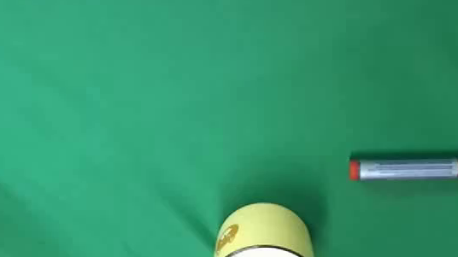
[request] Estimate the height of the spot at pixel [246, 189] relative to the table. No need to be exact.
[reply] 0.00 m
